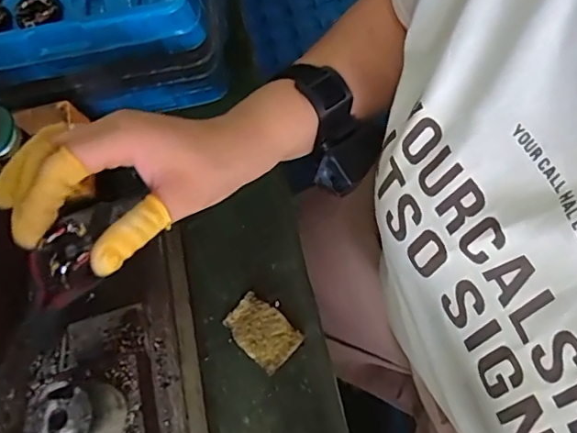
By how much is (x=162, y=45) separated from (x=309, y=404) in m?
0.275

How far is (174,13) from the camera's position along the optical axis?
0.369 meters

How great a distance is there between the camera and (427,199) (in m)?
0.297

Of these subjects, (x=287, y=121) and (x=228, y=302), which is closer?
(x=287, y=121)

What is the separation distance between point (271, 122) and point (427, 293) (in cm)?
14.5

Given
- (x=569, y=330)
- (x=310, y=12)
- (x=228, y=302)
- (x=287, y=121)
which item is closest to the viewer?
(x=569, y=330)

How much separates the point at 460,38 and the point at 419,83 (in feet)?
0.192

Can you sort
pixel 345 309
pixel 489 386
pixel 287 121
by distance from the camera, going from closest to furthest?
pixel 489 386, pixel 287 121, pixel 345 309

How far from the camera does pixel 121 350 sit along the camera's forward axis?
34.4 cm

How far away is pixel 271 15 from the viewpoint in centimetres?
78.6

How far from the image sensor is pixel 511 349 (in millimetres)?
266

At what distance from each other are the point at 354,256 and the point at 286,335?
208mm

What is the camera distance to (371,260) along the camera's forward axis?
56.6 centimetres

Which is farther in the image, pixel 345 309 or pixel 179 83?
pixel 345 309

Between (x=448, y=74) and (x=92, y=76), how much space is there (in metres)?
0.279

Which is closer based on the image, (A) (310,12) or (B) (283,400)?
(B) (283,400)

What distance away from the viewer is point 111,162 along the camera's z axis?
30.1cm

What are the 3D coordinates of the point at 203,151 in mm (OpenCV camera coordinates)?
(-49, -37, 311)

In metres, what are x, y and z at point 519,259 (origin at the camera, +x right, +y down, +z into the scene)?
(0.113, 0.021, 0.256)

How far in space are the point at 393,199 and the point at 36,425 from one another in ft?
0.722

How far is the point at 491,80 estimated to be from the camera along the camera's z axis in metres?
0.248

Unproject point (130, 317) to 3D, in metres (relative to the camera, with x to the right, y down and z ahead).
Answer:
(-0.098, 0.063, 0.349)

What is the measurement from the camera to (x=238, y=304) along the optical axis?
1.304 ft
